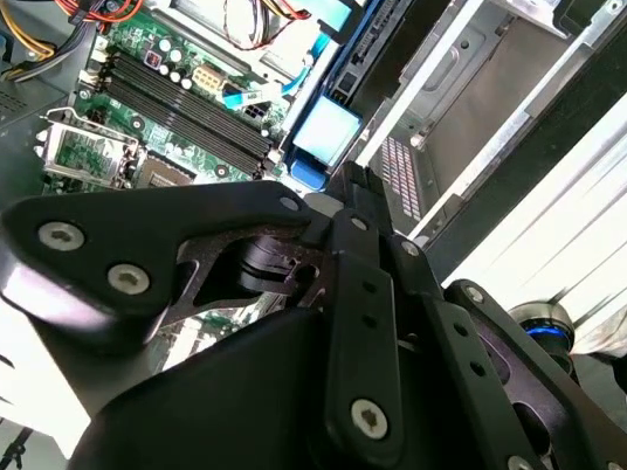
point [243, 388] camera depth	6.9 centimetres
distance camera to point [115, 177]	39.2 centimetres
camera depth of point [538, 198]	38.3 centimetres
point [112, 318] depth value	6.7 centimetres
point [21, 160] camera depth	35.5 centimetres
